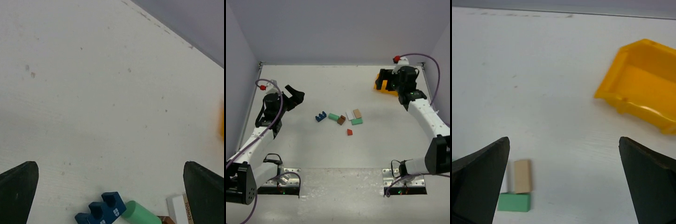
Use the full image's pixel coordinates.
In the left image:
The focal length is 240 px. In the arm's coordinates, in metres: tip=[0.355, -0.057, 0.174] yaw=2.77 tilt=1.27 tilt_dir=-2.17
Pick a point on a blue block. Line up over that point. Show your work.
Blue block: pixel (100, 214)
Where the gripper would land: (23, 200)
Offset right in the picture ≈ 0.090 m
Offset up in the picture ≈ -0.013 m
Picture right, in the arm's axes = (cos(yaw), sin(yaw)) = (cos(2.77), sin(2.77)) = (-0.932, 0.363)
Picture up, in the arm's axes = (-sin(yaw), cos(yaw)) = (-0.363, -0.932)
Move = offset right × picture right + offset up × picture up = 0.090 × (-0.932, 0.363) + (-0.013) × (-0.363, -0.932) = (-0.079, 0.045) m
New position = tip + move = (0.355, -0.057) + (-0.079, 0.045) = (0.276, -0.012) m
Distance to move = √((-0.079)² + 0.045²) = 0.091 m
Lined up before moving (within 0.02 m)? 0.091 ≥ 0.02, so no
